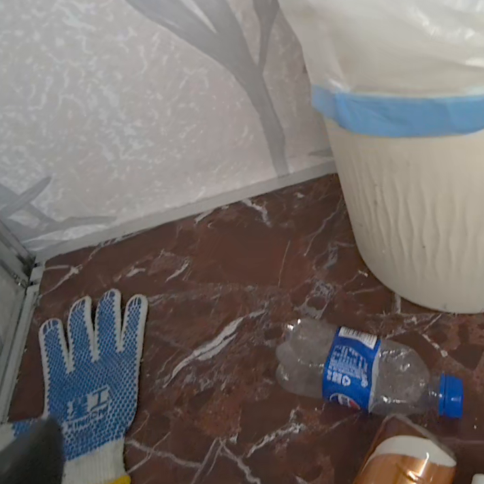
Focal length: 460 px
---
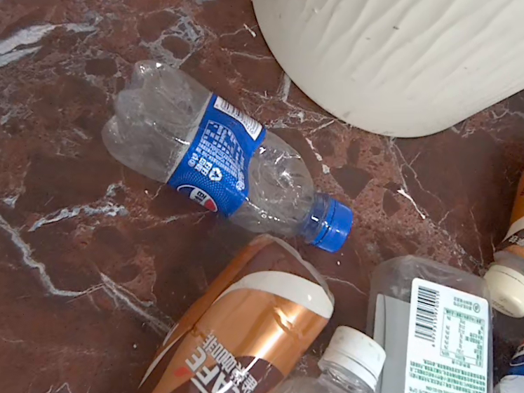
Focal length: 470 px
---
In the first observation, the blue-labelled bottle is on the right.
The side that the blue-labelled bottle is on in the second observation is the left.
